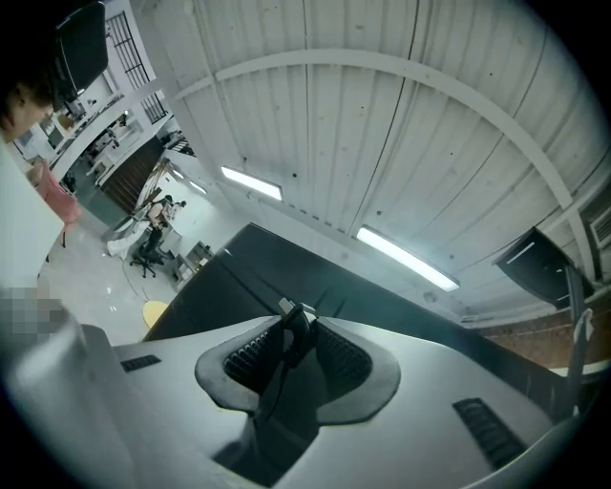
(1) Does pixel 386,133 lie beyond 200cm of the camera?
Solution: No
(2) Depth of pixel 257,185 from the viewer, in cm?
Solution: 174.2cm
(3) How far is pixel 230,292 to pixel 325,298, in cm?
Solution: 15.7cm
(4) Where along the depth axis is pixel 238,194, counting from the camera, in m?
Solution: 3.291m
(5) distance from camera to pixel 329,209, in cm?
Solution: 198.0cm
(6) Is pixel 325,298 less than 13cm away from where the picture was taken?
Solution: No
